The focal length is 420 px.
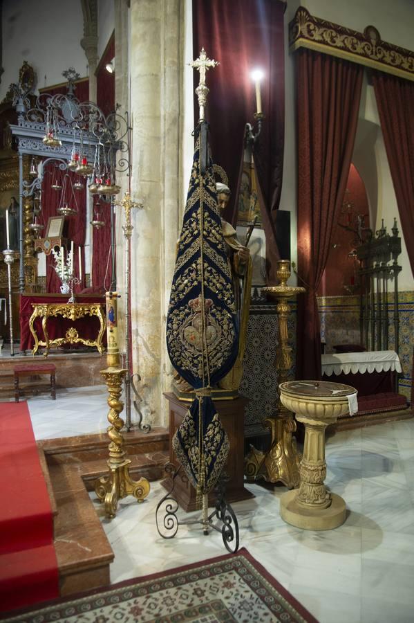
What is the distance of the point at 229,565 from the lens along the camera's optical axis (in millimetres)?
2287

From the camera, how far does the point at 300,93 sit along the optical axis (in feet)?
15.2

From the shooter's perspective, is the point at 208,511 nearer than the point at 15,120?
Yes

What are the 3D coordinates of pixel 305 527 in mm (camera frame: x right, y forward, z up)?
(631, 2689, -1376)

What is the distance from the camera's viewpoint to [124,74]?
20.5 ft

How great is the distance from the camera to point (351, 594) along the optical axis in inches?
80.9

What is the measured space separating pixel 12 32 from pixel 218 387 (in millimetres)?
11099

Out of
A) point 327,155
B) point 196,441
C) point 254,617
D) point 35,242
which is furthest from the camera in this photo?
point 35,242

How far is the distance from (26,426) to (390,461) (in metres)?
3.33

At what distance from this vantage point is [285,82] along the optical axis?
15.4ft

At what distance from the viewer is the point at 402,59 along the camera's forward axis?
17.8 ft

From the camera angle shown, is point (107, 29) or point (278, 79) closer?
point (278, 79)

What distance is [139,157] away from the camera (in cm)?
396

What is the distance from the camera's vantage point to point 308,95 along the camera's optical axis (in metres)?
4.66

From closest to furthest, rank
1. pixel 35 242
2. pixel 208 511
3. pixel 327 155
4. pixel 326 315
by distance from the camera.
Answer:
1. pixel 208 511
2. pixel 327 155
3. pixel 326 315
4. pixel 35 242

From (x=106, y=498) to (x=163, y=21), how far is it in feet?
13.6

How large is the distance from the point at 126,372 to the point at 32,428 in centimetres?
146

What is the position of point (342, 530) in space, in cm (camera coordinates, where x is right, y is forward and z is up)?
(87, 269, -140)

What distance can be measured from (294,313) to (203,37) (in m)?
2.78

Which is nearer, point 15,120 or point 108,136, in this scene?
point 108,136

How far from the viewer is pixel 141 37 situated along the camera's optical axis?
3994 millimetres

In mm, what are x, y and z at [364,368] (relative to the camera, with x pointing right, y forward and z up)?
(1954, 5219, -707)

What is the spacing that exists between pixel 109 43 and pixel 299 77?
15.8 feet
